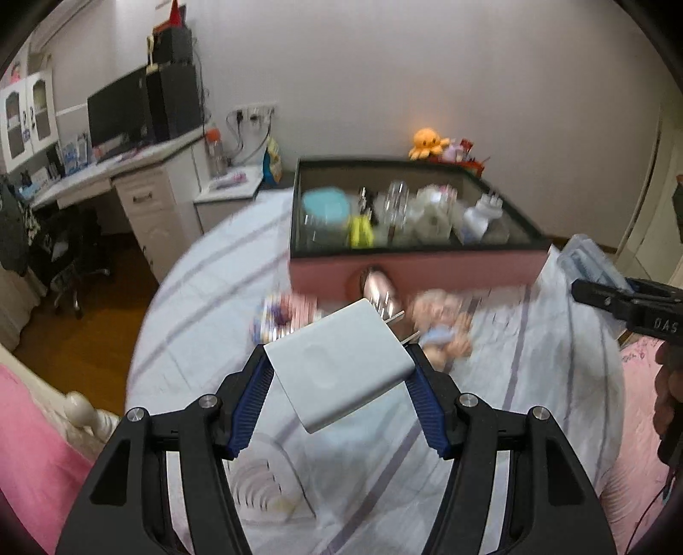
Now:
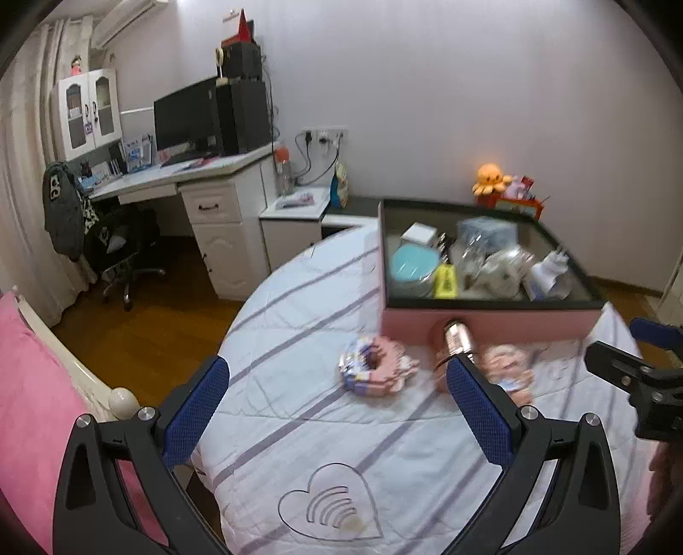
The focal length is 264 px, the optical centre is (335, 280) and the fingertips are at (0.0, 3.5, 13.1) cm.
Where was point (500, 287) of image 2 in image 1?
[429, 235]
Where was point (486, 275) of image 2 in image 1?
[412, 222]
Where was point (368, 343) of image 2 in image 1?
[277, 299]
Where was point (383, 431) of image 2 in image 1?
[301, 396]
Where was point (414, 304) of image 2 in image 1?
[323, 253]
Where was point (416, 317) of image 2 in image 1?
[327, 268]
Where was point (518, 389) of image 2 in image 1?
[453, 334]
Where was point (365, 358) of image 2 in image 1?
[274, 315]
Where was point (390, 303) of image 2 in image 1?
[296, 253]
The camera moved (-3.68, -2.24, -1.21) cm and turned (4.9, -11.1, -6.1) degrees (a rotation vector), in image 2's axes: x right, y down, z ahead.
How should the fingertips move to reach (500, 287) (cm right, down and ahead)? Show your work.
In image 1: (429, 235)
Lens distortion: too large to triangulate
Depth ≈ 27.0 cm
Right of the camera ≈ 19.8 cm
Down from the camera ≈ 0.8 cm
Offset = (right, down, depth) - fingertips = (19.8, 0.8, 27.0) - (0.0, 3.5, 13.1) = (19.8, -2.7, 13.9) cm
Between the fingers? no
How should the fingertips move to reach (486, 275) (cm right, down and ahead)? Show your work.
In image 1: (412, 222)
Lens distortion: significant, but it mostly cancels in the depth
Without the rotation = (412, 222) rotated by (-4.9, 11.1, 6.1) degrees = (475, 253)
Parallax in y = 253 - 275 = -22 px
Pixels from centre = 253 - 280 = -27 px
Depth = (focal length * move down - pixels from centre * move ahead) / parallax = (264 * (-2.24) - (-27) * (-1.21)) / (-22) = (-591.36 - 32.67) / (-22) = -624.03 / (-22) = 28.4 cm
Right of the camera ≈ 18.5 cm
Down from the camera ≈ -0.7 cm
Offset = (right, down, depth) - fingertips = (18.5, -0.7, 28.4) - (0.0, 3.5, 13.1) = (18.5, -4.2, 15.3) cm
Between the fingers? no
